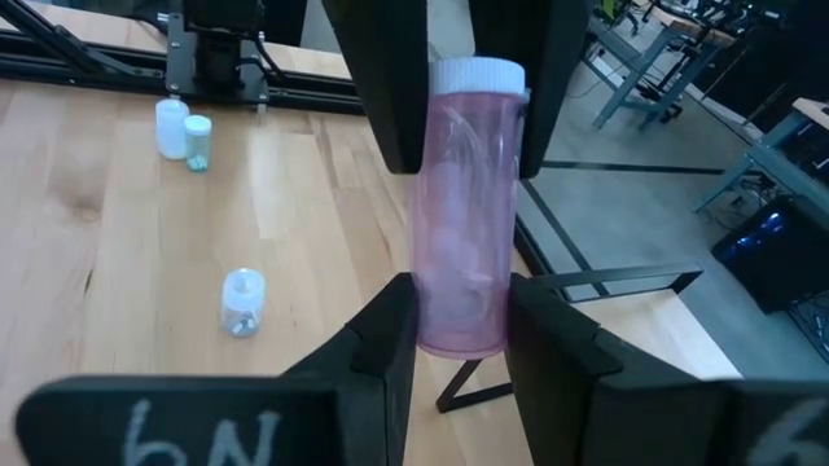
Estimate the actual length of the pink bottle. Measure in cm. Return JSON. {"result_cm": 6.5}
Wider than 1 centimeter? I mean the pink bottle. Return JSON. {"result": true}
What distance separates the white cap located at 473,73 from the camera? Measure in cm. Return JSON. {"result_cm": 8.5}
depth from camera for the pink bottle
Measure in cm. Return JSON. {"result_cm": 8.7}
